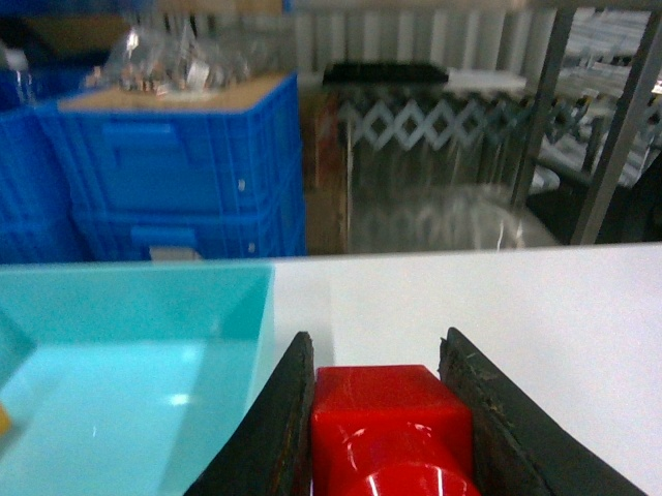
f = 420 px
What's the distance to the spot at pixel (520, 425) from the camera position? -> 6.9 centimetres
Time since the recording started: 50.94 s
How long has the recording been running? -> 50.94 seconds
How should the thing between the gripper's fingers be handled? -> Keep a steady, gentle grip on it and move it slowly so it doesn't slip or get crushed.
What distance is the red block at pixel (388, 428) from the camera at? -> 7.7 centimetres
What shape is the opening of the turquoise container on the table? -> It looks roughly rectangular, with straight sides.
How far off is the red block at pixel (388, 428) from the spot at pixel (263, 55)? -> 90.7 centimetres
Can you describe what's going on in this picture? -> A black two-fingered gripper is holding a red object above a white table, next to a turquoise bin. Behind the table there are blue crates, a metal crisscross lattice and a corrugated pale wall, all out of focus.
